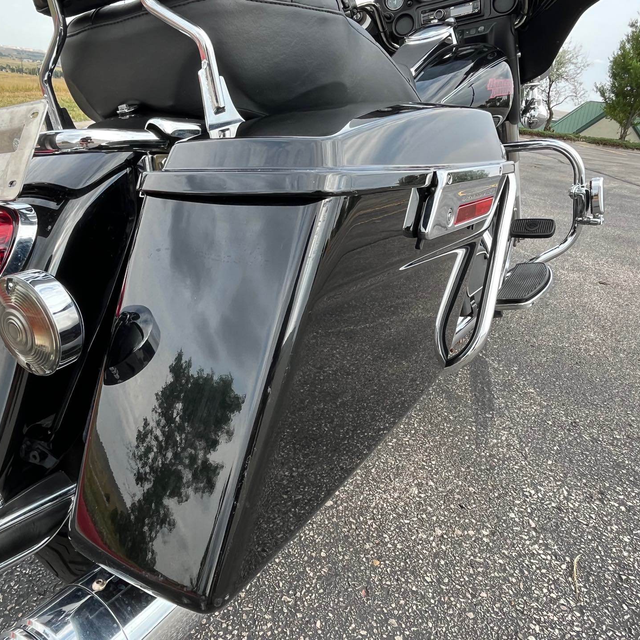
Prompt: Estimate the camera's range to the chrome turn signal housing. Roughly is fine.
Response: 475 mm

Prompt: In this picture, how far from the camera is pixel <190, 393>? Roughly is fine.
Response: 479 mm

Prompt: Pixel <320, 234> — depth? Roughly is fine.
Response: 475 mm

Prompt: Does pixel <206, 302> lie beyond 1000 mm of the camera? (yes/no)
Response: no

Prompt: What's the spatial distance between pixel <190, 393> and the chrome turn signal housing at <37, 321>? Roughly is fine.
Response: 131 mm

